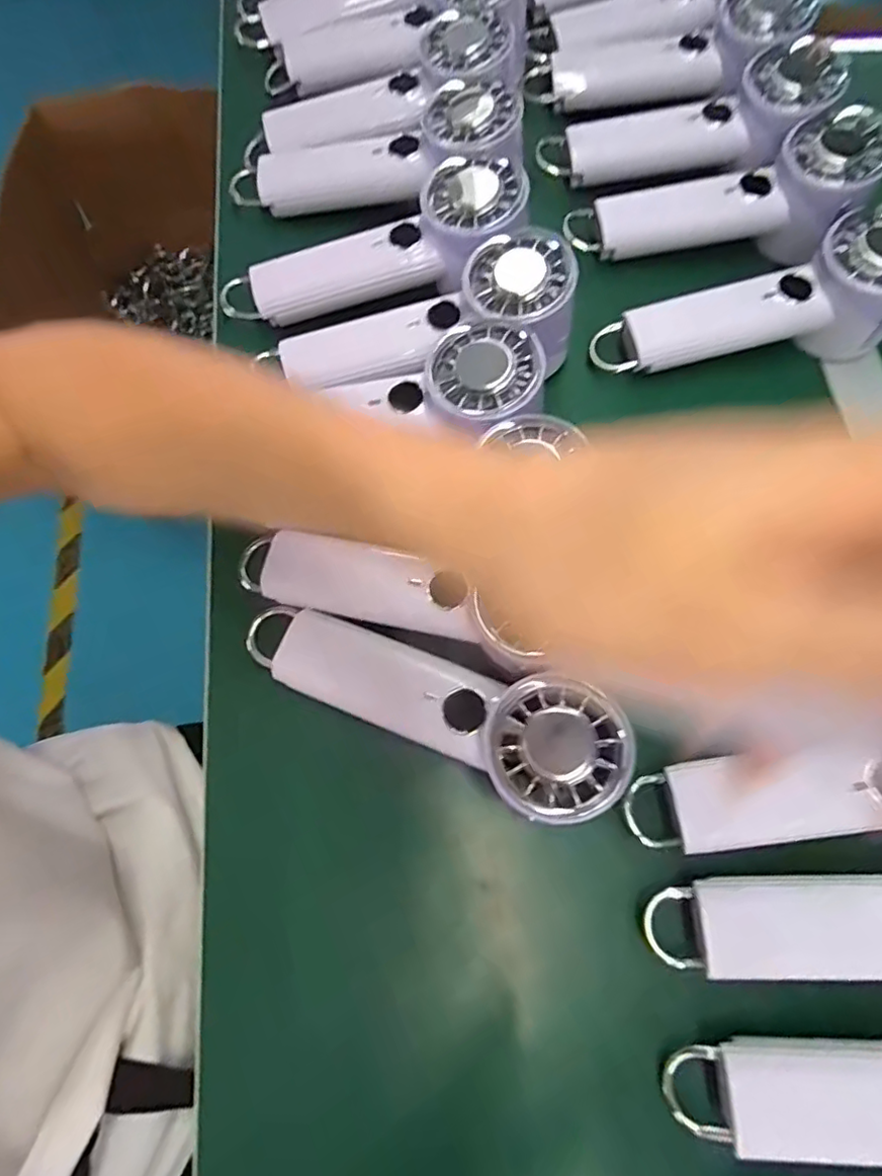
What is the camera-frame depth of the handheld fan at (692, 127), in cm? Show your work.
Edges: (547, 174), (847, 59)
Physical size parallel to the image plane ≈ 22.3 cm
Size in the image = √((847 − 547)² + (174 − 59)²) = 321 px
Focal length ≈ 600 px
Distance = focal length × physical size / size in the image = 600 × 22.3 / 321 = 41.7 cm
